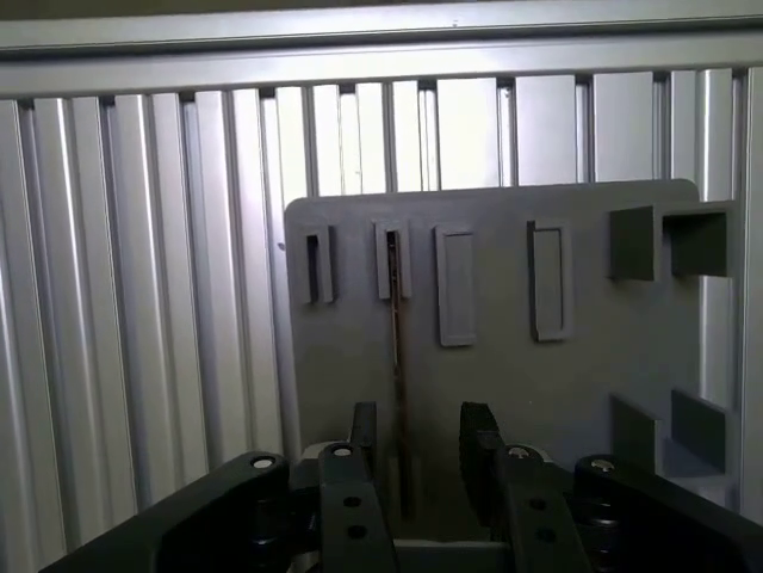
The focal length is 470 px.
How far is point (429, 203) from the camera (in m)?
0.23
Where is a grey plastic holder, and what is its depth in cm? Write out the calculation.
Pixel: (544, 307)
Endpoints: (296, 373), (698, 352)
Span in pixels = √((698 − 296)² + (373 − 352)²) = 403 px
Actual span ≈ 20.6 cm
Distance = focal length × actual span / span in pixels = 470 × 20.6 / 403 = 24.0 cm
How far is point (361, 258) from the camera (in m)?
0.23
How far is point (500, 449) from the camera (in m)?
0.12
